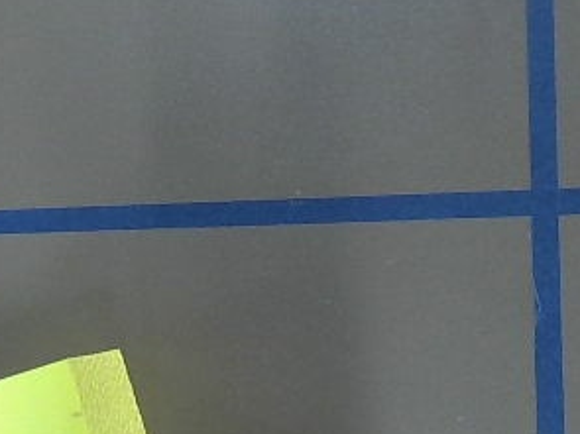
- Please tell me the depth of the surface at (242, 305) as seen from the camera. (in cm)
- 35.3 cm.
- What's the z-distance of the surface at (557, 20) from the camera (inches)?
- 13.7 in.
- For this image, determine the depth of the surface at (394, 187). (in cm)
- 35.0 cm.
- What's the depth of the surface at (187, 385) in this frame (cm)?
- 35.4 cm.
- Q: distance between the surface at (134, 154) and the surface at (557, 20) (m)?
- 0.169 m.
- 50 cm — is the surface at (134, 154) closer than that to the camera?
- Yep.
